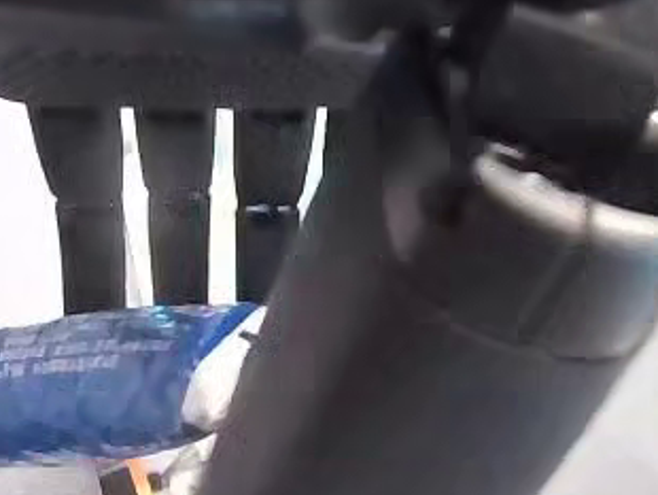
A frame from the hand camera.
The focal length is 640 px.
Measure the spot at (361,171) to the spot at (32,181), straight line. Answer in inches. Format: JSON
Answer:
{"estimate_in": 22.3}
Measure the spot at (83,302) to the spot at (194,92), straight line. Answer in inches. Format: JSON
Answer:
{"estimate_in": 2.8}
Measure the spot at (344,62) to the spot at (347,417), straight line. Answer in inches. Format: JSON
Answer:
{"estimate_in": 2.4}
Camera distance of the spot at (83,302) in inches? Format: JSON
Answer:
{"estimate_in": 6.1}
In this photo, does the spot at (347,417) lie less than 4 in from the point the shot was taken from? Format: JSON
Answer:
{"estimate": true}
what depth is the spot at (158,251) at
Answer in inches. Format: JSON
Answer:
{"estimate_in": 6.8}
